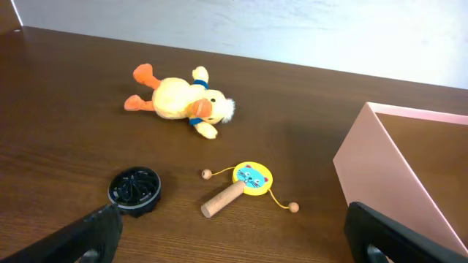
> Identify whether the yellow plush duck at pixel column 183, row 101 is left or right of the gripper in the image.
Confirmed: left.
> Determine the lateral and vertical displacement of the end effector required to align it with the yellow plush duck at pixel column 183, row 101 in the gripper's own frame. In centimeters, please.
It's 7.3 centimeters to the left and 3.7 centimeters down in the gripper's frame.
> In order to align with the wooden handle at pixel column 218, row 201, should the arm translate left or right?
Left!
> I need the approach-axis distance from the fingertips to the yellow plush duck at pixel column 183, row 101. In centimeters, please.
Still 25.1 centimeters.
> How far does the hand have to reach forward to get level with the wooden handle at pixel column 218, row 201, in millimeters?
About 122 millimeters, forward only.
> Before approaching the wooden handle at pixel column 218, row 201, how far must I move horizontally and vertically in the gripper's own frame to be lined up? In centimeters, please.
The in-plane displacement from the gripper axis to the wooden handle at pixel column 218, row 201 amounts to 1.7 centimeters to the left and 10.5 centimeters down.
